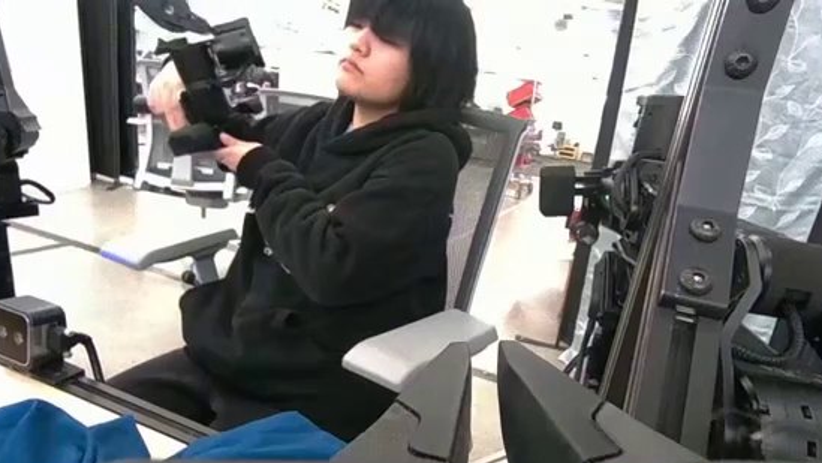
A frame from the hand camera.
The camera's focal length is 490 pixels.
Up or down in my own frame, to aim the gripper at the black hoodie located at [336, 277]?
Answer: down
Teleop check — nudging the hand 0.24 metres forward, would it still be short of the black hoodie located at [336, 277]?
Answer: yes
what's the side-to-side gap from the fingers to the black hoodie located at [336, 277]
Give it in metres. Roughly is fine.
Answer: 0.13 metres left
